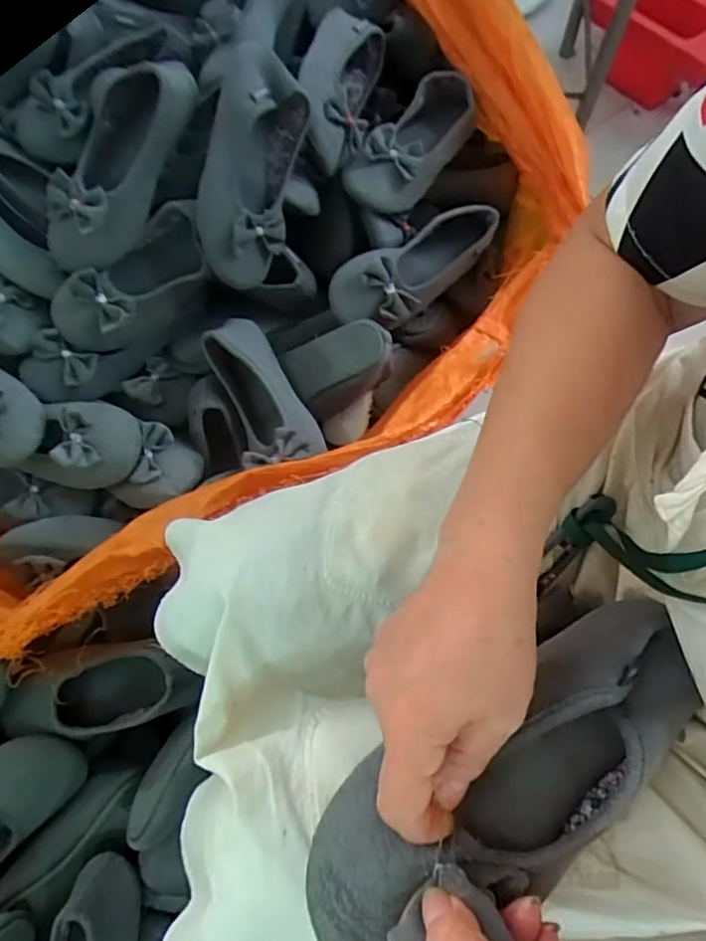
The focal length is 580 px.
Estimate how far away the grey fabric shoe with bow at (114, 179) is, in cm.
67.1
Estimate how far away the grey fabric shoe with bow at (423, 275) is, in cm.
71.2
